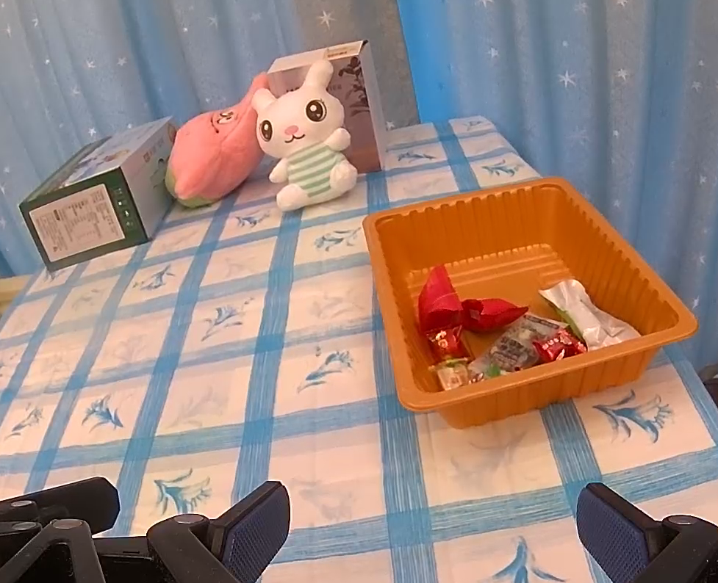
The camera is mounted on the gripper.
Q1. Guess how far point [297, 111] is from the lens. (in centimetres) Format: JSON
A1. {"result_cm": 71.1}

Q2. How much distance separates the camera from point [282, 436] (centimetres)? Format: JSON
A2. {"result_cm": 43.9}

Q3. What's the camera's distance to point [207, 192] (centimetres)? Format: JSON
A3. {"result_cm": 83.4}

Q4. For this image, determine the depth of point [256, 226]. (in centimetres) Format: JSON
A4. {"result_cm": 76.1}

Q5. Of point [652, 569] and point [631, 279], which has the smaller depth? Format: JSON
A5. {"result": "point [652, 569]"}

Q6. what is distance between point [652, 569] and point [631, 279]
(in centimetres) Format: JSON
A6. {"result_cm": 39.9}

